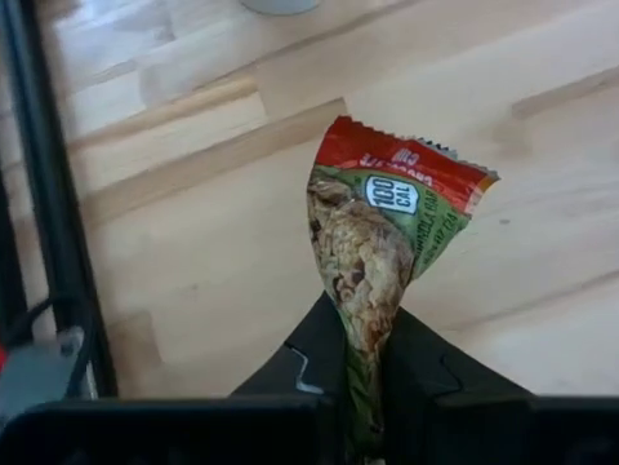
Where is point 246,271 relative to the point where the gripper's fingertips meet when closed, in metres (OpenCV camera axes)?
(-0.053, 0.006, 0.164)

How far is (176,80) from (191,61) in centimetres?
1.8

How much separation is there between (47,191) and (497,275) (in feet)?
0.98

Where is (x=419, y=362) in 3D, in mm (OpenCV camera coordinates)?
(18, 21, 68)

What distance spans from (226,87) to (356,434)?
0.27 m

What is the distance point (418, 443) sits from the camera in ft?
0.20

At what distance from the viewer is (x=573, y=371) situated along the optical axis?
0.764 feet

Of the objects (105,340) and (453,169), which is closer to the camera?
(453,169)

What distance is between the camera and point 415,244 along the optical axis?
8.6 centimetres

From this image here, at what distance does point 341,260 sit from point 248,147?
21.5cm

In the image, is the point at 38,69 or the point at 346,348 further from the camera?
the point at 38,69

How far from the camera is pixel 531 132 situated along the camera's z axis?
254mm

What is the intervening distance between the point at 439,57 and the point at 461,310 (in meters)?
0.16

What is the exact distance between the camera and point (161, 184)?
11.48 inches

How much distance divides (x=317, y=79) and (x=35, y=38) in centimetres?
21.8

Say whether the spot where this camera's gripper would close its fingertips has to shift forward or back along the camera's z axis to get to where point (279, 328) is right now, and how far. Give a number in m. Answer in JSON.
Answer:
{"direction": "forward", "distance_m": 0.156}

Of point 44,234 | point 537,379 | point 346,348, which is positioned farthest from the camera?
point 44,234

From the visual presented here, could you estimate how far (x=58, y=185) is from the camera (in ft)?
0.94

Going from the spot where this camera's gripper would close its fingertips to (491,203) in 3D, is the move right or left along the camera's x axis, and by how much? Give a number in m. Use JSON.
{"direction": "right", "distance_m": 0.099}

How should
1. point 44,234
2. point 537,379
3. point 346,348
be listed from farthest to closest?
point 44,234
point 537,379
point 346,348

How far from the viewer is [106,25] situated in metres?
0.32

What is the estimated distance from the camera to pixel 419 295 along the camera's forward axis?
0.25m

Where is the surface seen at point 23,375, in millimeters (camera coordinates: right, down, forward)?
(-179, 90, 262)

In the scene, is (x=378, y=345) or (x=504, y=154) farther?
(x=504, y=154)

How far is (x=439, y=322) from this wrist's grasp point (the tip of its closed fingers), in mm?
158

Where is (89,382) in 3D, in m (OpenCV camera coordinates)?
(-0.135, 0.092, 0.256)

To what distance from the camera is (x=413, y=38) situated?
0.28 meters
